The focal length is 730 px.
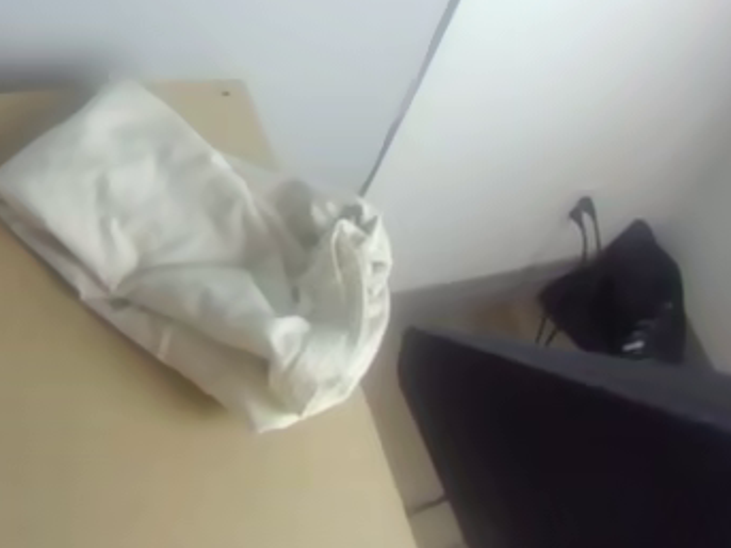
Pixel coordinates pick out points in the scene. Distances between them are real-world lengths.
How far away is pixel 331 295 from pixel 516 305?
1.367m

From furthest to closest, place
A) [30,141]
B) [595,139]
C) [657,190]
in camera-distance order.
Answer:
[657,190], [595,139], [30,141]

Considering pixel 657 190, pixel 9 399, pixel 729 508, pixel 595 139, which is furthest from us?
pixel 657 190

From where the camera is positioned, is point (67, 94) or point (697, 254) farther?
point (697, 254)

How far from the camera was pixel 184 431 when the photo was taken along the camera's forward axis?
17.57 inches

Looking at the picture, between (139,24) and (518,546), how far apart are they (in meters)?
0.696

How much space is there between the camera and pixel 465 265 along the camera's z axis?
1483mm

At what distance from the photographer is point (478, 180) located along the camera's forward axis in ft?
3.956

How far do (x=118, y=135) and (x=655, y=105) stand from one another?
3.416 feet

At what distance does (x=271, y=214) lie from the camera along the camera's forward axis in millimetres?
505

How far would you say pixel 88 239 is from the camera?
46.0 cm

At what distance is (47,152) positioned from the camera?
47.3cm

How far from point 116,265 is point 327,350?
0.156 meters

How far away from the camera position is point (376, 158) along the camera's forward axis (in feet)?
3.427

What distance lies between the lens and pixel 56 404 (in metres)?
0.424

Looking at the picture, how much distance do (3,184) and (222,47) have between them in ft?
1.174

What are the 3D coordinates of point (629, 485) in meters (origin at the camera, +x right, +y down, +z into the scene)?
(0.026, 0.021, 0.066)

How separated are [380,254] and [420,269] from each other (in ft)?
3.053

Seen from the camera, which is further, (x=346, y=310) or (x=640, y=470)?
(x=346, y=310)

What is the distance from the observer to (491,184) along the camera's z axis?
4.041 feet

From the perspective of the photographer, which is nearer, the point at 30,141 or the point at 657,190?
the point at 30,141

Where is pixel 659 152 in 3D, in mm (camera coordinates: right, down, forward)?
(614, -221, 1409)

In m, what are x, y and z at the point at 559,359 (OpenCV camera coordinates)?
(0.023, 0.010, 0.083)
